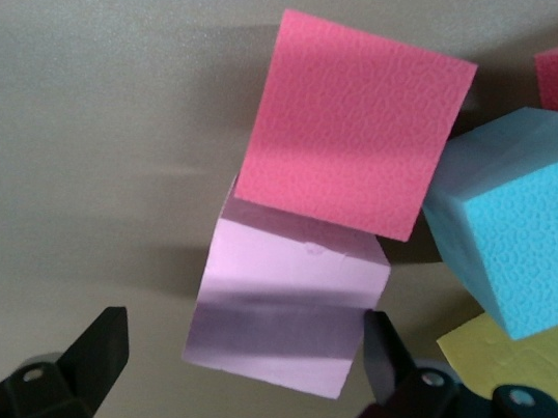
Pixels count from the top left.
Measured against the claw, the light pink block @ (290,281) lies right.
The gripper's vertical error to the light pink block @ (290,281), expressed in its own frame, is 2.9 cm up.
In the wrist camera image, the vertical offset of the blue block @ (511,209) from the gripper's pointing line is 5.6 cm up.
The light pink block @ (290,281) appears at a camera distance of 14.1 cm.
